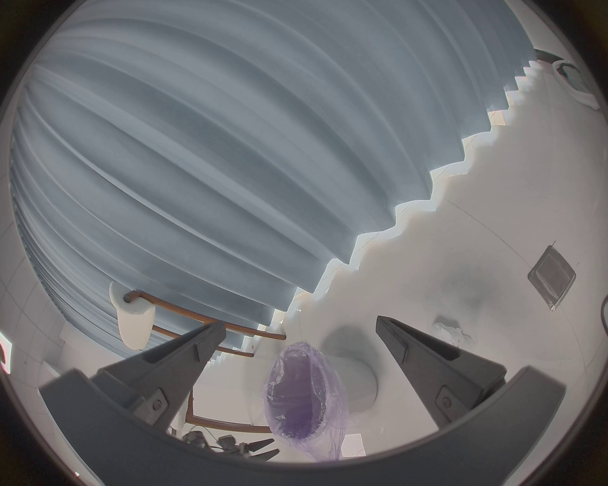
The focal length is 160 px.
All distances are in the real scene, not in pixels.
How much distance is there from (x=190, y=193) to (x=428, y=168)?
0.836 metres

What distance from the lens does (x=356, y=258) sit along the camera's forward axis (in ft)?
2.236

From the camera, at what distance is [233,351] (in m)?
0.840

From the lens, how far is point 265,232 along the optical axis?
1.957ft

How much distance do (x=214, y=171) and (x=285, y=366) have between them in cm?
53.8

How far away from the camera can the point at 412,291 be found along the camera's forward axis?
427 millimetres

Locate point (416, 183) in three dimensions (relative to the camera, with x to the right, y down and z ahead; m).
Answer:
(0.374, -0.200, 0.455)

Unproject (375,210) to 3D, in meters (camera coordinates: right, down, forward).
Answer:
(0.244, -0.113, 0.524)

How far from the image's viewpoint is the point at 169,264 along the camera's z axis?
1.999 ft

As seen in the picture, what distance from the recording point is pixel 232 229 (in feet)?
1.748

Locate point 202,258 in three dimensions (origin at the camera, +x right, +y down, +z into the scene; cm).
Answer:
(-40.6, 5.7, 59.8)

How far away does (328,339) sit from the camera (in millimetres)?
578

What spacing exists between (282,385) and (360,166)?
0.646m

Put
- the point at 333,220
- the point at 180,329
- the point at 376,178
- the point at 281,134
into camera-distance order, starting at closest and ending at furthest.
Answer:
1. the point at 281,134
2. the point at 376,178
3. the point at 333,220
4. the point at 180,329

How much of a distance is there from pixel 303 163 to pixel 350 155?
0.136m

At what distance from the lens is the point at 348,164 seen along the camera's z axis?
16.45 inches

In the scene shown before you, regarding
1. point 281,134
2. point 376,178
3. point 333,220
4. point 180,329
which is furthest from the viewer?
point 180,329

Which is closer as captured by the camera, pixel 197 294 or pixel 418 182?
pixel 418 182

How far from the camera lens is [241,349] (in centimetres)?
101.7

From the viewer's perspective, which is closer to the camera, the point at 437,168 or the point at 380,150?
the point at 380,150

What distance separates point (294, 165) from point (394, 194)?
37.3 cm

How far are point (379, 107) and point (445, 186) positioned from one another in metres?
0.387

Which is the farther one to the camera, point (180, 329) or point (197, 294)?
point (180, 329)
